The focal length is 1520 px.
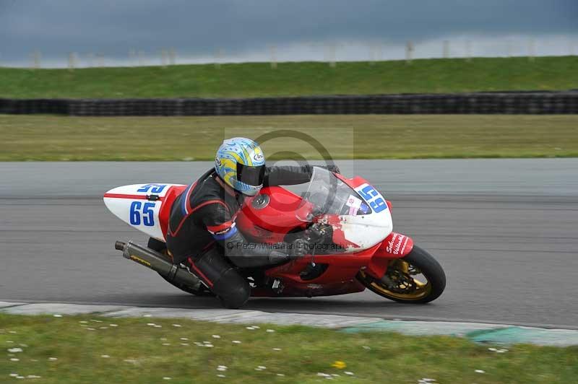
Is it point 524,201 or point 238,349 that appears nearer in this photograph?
point 238,349

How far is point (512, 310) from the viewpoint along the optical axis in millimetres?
11344

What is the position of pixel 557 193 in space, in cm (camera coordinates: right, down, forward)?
(358, 2, 2028)

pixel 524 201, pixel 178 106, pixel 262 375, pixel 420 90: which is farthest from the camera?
pixel 420 90

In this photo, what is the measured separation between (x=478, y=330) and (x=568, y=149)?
65.7 feet

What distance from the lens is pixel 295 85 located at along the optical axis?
210 ft

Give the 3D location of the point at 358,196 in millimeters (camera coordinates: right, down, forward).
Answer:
(515, 35, 11234)

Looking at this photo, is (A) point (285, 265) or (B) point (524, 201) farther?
(B) point (524, 201)

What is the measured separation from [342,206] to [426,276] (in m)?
0.85

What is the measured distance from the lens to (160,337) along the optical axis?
9594 millimetres

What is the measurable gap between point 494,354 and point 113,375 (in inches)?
85.5

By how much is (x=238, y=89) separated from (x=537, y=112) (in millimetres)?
24784

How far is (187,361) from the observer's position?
8625 mm

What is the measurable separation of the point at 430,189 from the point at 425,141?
39.0 feet

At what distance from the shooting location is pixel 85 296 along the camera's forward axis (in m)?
12.9

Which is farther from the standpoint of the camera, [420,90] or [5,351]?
[420,90]

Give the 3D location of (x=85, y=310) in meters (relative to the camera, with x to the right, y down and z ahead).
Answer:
(-1.48, 0.86, 11.08)

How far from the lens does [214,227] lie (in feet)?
35.8

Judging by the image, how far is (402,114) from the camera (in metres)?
43.4

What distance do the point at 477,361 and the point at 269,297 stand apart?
4.30 metres

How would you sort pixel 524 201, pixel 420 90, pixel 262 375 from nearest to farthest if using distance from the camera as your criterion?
pixel 262 375
pixel 524 201
pixel 420 90

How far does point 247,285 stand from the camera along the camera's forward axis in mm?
11656

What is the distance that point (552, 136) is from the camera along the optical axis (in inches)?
1302
